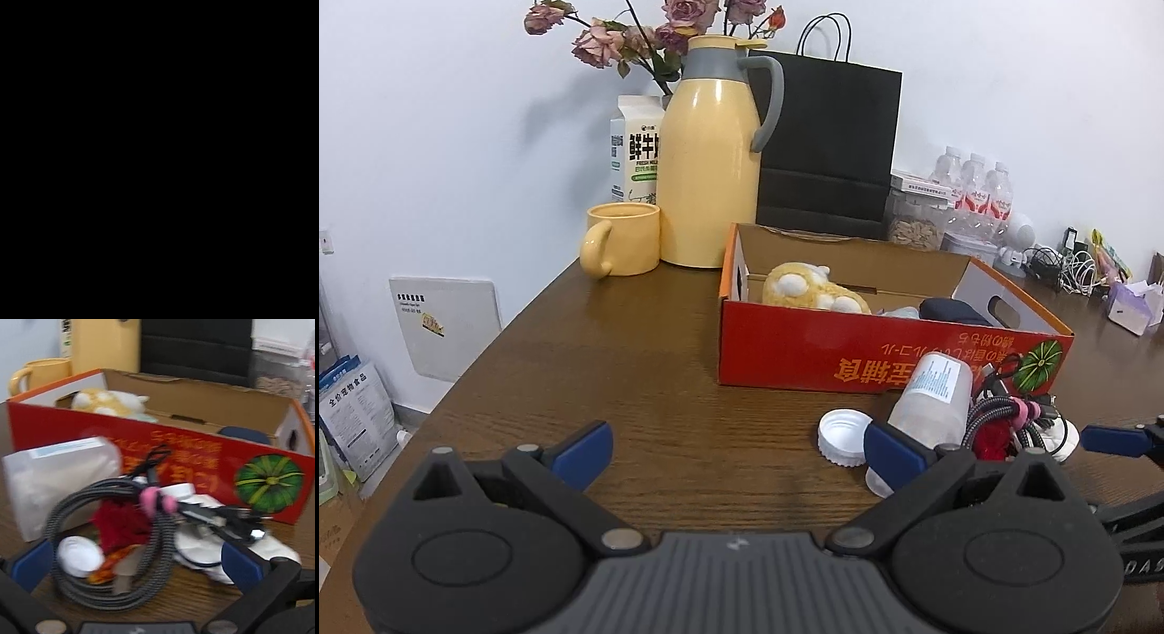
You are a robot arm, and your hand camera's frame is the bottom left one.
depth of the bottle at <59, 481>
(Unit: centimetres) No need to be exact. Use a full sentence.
As far as I can tell, the bottle at <59, 481> is 20cm from the camera.

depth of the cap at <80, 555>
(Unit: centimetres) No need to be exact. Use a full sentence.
As far as I can tell, the cap at <80, 555> is 18cm from the camera.

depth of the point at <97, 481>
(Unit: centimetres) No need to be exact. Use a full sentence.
As far as I can tell, the point at <97, 481> is 20cm from the camera.

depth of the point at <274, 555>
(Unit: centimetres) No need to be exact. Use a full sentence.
As far as I can tell, the point at <274, 555> is 20cm from the camera.

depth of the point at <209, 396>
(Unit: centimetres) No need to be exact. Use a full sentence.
As far as I can tell, the point at <209, 396> is 44cm from the camera.

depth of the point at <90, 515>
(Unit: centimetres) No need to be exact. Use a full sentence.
As far as I can tell, the point at <90, 515> is 22cm from the camera.

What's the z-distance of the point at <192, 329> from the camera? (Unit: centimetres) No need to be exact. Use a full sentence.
In camera coordinates, the point at <192, 329> has a depth of 56cm.

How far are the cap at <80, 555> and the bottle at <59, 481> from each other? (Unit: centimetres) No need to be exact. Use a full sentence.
Taking depth into account, the cap at <80, 555> and the bottle at <59, 481> are 5cm apart.

